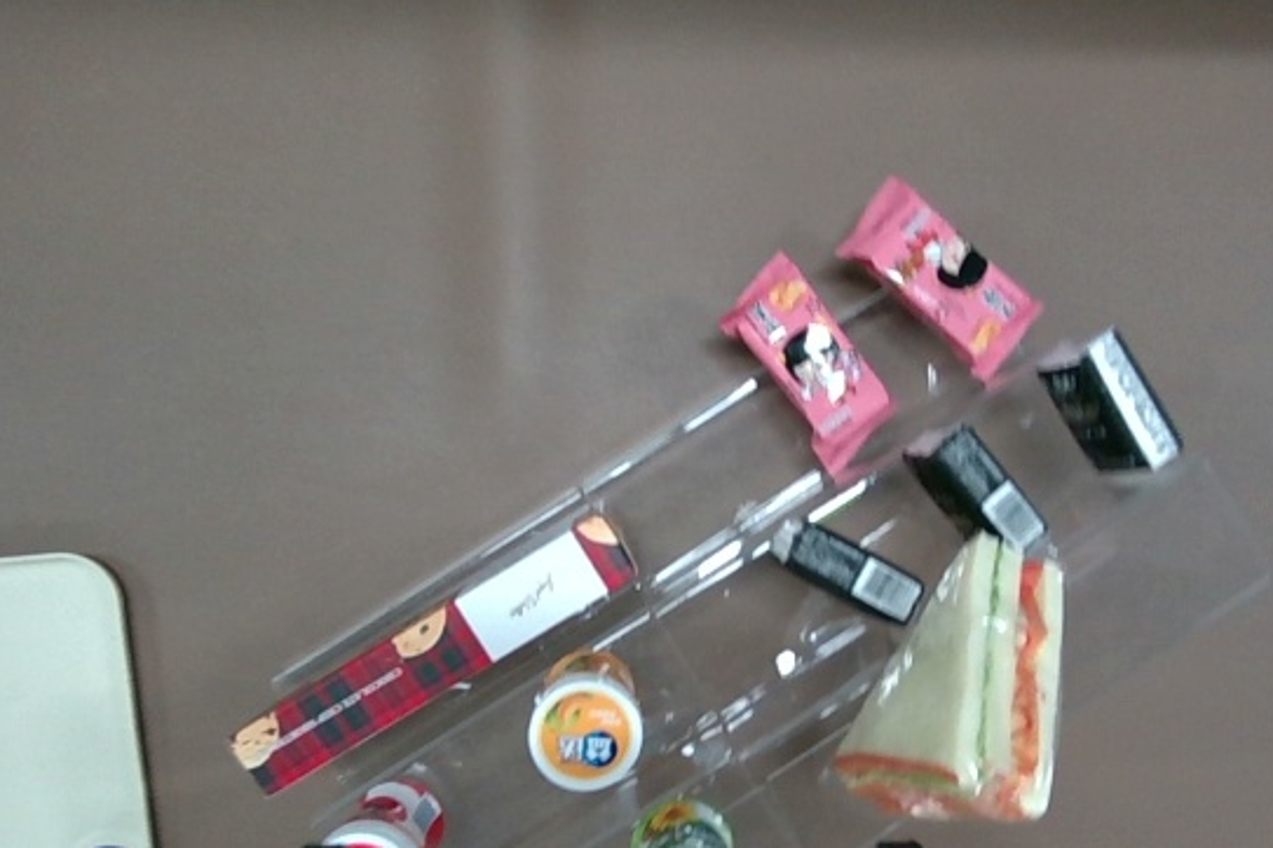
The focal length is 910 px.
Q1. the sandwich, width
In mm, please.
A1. 80

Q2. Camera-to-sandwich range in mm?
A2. 380

